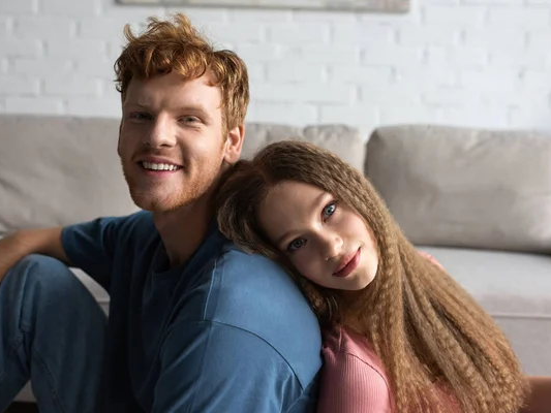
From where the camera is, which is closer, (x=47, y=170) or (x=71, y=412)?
(x=71, y=412)

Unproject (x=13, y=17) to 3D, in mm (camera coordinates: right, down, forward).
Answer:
(-996, -722, 2689)

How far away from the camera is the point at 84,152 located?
7.42ft

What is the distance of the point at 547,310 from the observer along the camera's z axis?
68.4 inches

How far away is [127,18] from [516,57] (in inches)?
58.7

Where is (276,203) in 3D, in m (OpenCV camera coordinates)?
(0.00, 0.00, 1.05)

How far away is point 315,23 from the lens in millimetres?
2685

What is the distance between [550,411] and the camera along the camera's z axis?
1.16 metres

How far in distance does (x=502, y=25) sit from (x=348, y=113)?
26.2 inches

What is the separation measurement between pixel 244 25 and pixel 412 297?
183cm

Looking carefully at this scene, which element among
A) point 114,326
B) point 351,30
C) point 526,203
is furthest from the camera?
point 351,30

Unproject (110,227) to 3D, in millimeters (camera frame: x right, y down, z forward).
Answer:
(-340, 44, 1453)

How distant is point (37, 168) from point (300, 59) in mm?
1058

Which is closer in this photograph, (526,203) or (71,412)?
(71,412)

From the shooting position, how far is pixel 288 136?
7.59 ft

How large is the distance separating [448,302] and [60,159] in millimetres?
1510

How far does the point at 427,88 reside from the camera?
2.72m

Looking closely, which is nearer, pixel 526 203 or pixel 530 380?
pixel 530 380

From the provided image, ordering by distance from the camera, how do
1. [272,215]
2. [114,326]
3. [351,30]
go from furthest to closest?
[351,30] → [114,326] → [272,215]

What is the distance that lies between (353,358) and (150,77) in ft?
1.78

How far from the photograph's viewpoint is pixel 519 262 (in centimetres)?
210

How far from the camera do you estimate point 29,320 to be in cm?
127

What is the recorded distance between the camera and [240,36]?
2.69m
